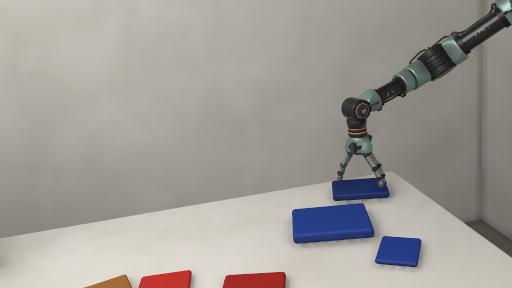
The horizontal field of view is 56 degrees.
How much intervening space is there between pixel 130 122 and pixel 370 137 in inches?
51.88

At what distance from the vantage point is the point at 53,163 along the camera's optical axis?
243.8cm

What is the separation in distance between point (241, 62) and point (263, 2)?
31.2 cm

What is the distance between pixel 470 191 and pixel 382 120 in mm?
726

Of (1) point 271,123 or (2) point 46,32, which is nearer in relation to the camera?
(2) point 46,32

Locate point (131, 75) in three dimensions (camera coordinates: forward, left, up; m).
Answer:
(2.388, 0.612, 0.336)

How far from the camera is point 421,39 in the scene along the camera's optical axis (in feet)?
8.430

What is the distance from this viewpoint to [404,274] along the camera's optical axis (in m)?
1.130

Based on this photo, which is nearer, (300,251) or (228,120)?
(300,251)

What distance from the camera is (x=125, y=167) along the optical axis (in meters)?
2.499

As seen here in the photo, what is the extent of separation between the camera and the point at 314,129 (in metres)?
2.605

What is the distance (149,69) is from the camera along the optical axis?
2.394 meters

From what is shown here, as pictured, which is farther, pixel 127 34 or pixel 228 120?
pixel 228 120

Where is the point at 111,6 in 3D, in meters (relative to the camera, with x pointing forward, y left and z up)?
(2.295, 0.682, 0.649)

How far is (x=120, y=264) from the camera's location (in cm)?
134.4

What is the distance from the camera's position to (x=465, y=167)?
2804 millimetres

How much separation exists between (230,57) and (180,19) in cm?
30.4

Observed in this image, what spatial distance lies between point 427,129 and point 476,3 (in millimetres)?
707

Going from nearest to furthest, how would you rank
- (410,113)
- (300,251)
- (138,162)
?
(300,251)
(138,162)
(410,113)

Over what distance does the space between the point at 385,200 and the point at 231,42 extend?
1.237 meters

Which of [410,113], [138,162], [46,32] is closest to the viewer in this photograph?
[46,32]

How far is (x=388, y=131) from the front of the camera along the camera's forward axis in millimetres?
2673

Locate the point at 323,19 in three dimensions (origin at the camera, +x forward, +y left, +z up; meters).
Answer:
(2.463, -0.342, 0.631)
